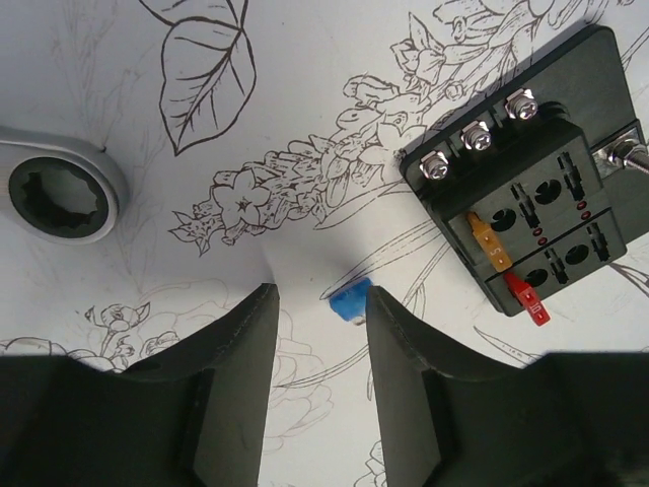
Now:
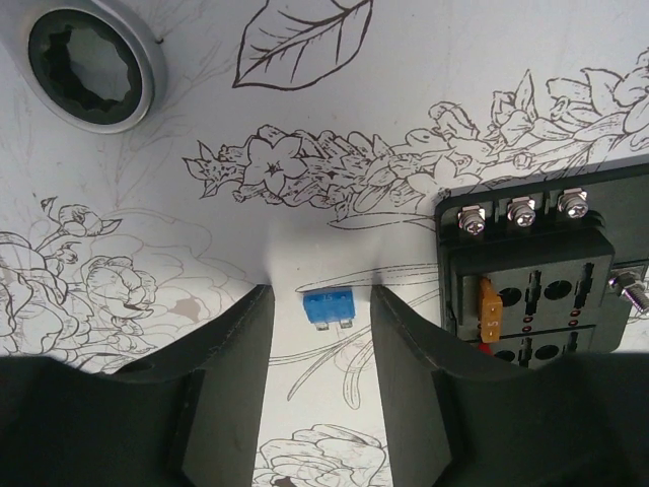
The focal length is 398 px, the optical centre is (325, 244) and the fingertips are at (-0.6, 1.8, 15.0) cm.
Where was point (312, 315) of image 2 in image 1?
[344, 314]
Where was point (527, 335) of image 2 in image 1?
[547, 246]
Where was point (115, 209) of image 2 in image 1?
[140, 296]
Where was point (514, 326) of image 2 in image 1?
[528, 243]
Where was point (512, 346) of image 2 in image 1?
[539, 264]
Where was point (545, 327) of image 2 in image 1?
[559, 231]
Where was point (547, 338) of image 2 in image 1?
[568, 241]
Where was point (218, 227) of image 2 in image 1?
[226, 274]
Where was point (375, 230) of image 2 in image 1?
[358, 215]
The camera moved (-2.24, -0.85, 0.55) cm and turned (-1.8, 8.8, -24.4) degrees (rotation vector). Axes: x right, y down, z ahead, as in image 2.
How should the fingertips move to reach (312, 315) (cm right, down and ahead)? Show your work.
Match in image 1: (344, 314)
Lens distortion: small
Corrected for the turn = (344, 314) rotated by (1.8, -8.8, 24.4) degrees = (256, 291)
Shift in x = 256 − 312 = -56 px
Pixels from centre = 256 − 325 = -69 px
Depth = (focal length × move right − pixels from centre × move ahead) / shift = (398 × (-2.24) − (-69) × 0.55) / (-56) = (-891.52 − (-37.95)) / (-56) = -853.57 / (-56) = 15.2 cm
Right of the camera = (x − centre x) × depth / focal length = (312 − 325) × 15.2 / 398 = -0.5 cm
Down from the camera = (y − centre y) × depth / focal length = (315 − 244) × 15.2 / 398 = 2.7 cm
From the fingertips = (right, down, depth) − fingertips = (-0.5, 2.7, 15.2) − (-0.6, 1.8, 15.0) = (0.1, 0.9, 0.2) cm
Is that point where the fingertips would close? yes
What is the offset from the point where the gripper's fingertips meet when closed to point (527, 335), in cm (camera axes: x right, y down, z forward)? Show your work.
Match in image 1: (547, 246)
Lens distortion: small
Corrected for the turn = (547, 246) rotated by (1.8, -8.8, 24.4) degrees = (458, 307)
Shift in x = 458 − 527 = -69 px
Pixels from centre = 458 − 325 = 133 px
Depth = (focal length × move right − pixels from centre × move ahead) / shift = (398 × (-2.24) − 133 × 0.55) / (-69) = (-891.52 − 73.15) / (-69) = -964.67 / (-69) = 14.0 cm
Right of the camera = (x − centre x) × depth / focal length = (527 − 325) × 14.0 / 398 = 7.1 cm
Down from the camera = (y − centre y) × depth / focal length = (335 − 244) × 14.0 / 398 = 3.2 cm
From the fingertips = (right, down, depth) − fingertips = (7.1, 3.2, 14.0) − (-0.6, 1.8, 15.0) = (7.7, 1.4, -1.0) cm
Is that point where the fingertips would close? no
